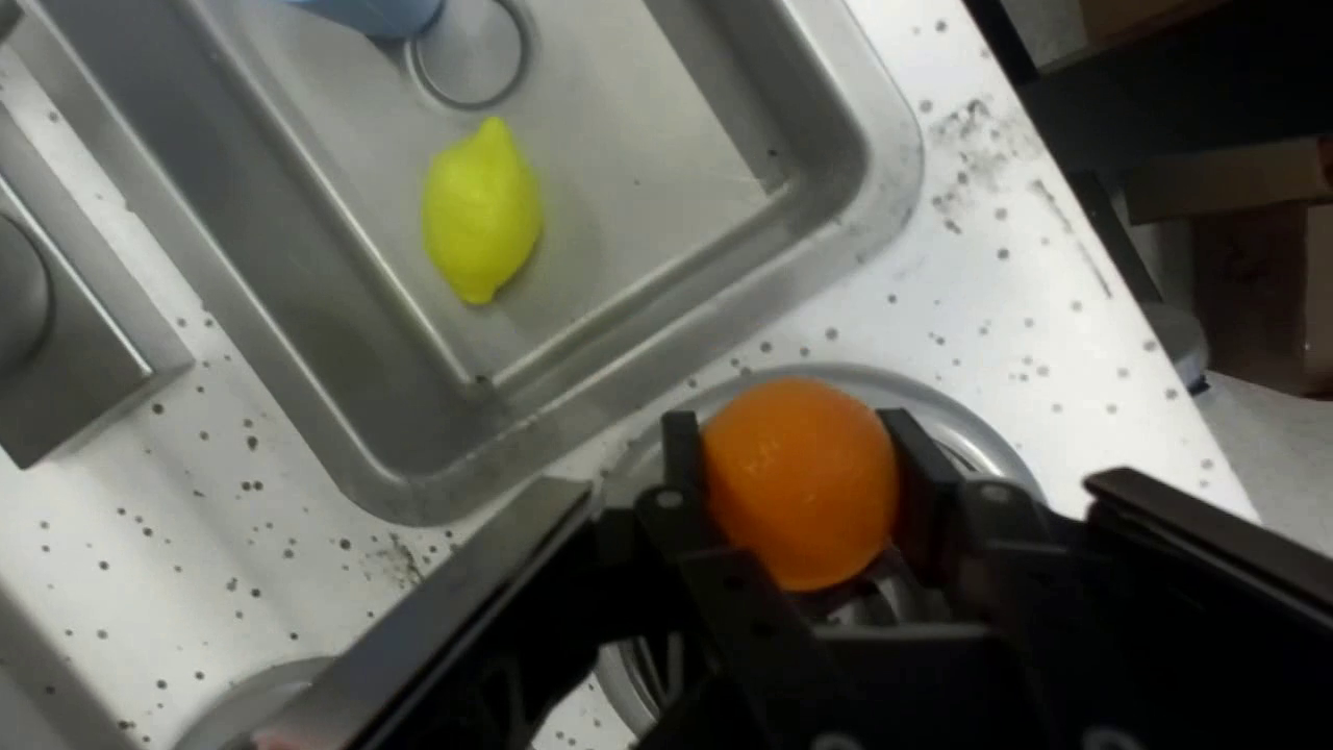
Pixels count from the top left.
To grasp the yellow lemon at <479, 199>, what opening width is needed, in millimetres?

Somewhere near 45 mm.

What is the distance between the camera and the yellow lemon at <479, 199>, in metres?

Somewhere near 0.236 m.

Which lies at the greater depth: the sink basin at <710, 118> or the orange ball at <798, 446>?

The farther one is the sink basin.

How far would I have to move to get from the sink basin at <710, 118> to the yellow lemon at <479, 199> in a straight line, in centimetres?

That's roughly 8.1 cm.

